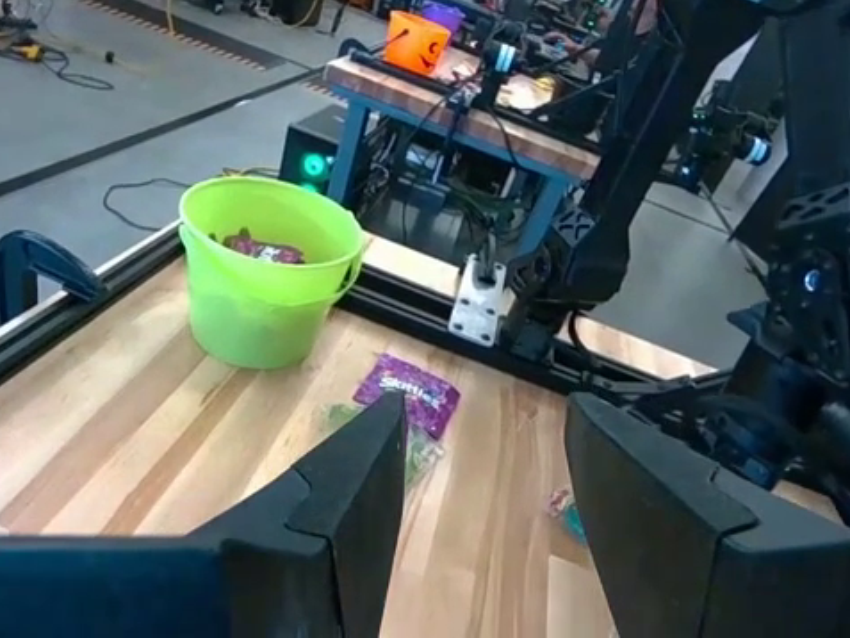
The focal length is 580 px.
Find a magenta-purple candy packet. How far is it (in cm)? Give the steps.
Pixel: (394, 376)
Edges: (369, 376), (451, 415)
Apparent size = √((451 - 369)² + (415 - 376)²) = 91 px
Physical size ≈ 8.2 cm
Distance from the camera = focal length × physical size / apparent size = 580 × 8.2 / 91 = 52.3 cm
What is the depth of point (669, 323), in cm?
299.0
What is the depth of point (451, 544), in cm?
41.0
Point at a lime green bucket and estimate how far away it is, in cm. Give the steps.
Pixel: (261, 300)
Edges: (187, 272), (357, 272)
Apparent size = 357 - 187 = 170 px
Physical size ≈ 12.9 cm
Distance from the camera = focal length × physical size / apparent size = 580 × 12.9 / 170 = 44.0 cm
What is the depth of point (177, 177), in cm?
262.4
